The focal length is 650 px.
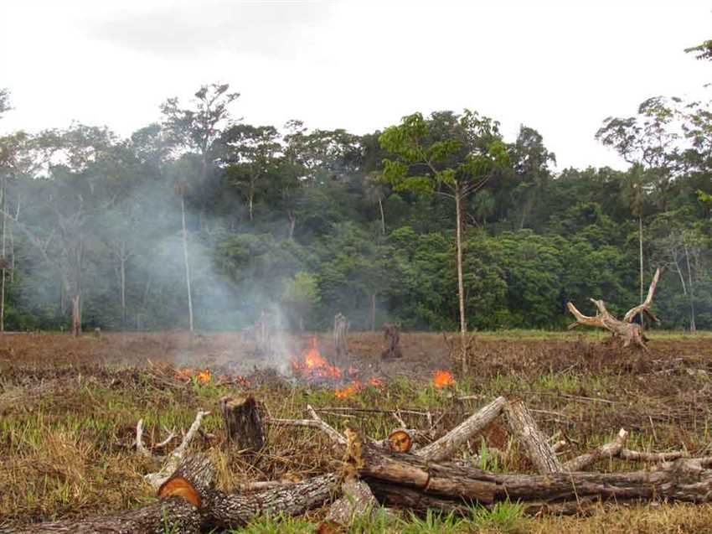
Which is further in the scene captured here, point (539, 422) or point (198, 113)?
point (198, 113)

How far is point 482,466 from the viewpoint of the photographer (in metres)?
5.11

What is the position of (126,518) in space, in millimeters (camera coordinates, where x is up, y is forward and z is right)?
(-1477, 3836, -1346)

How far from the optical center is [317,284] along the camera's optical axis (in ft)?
120

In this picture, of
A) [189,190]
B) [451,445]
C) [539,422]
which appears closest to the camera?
[451,445]

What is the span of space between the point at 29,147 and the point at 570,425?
31.5 m

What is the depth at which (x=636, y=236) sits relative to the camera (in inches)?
1693

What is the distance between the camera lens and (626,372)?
38.0ft

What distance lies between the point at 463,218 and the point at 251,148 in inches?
1219

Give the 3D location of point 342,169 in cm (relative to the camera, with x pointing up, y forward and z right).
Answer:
(753, 5056, -107)

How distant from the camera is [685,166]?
4497 cm

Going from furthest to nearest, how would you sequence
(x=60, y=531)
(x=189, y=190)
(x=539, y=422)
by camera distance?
(x=189, y=190) → (x=539, y=422) → (x=60, y=531)

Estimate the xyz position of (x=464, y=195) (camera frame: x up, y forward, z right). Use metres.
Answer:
(1.43, 13.12, 2.18)

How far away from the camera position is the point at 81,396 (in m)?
9.17

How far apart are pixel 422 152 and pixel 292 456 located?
328 inches

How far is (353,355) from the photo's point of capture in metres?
16.4

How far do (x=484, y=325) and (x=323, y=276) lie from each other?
32.9 feet

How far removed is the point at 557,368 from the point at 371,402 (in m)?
4.60

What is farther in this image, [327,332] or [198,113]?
[198,113]

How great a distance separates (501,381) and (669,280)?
35.7 m

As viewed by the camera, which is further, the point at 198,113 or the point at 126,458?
the point at 198,113

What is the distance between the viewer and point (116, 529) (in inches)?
148

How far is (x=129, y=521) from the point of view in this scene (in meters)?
3.82
